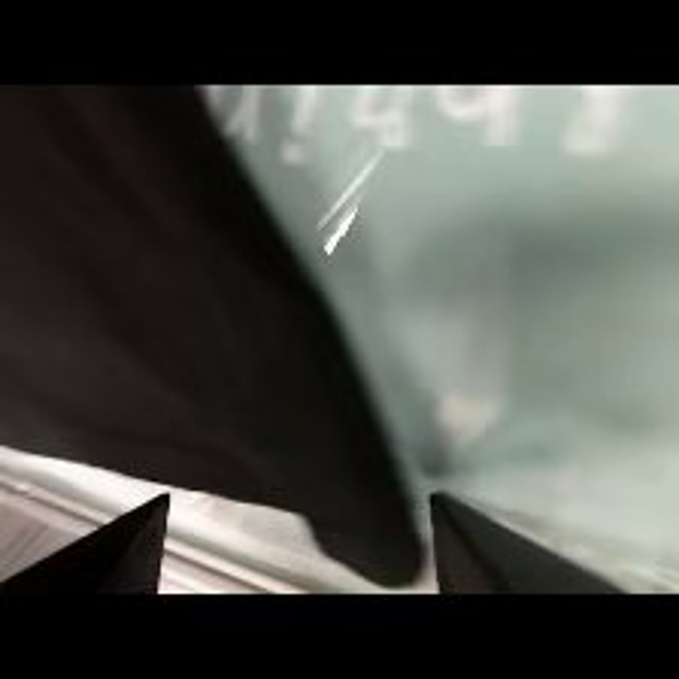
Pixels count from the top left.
| which farther point (116, 528) or point (574, 577) | point (116, 528) |
| distance camera to point (444, 544) (centimeters) | 18.4 |
| sensor-to-point (116, 550) distance (centimeters) | 15.1 |
| lens-to-point (456, 547) distance (centimeters) | 17.4 |
| estimated depth of point (143, 553) (centimeters) | 16.8 |
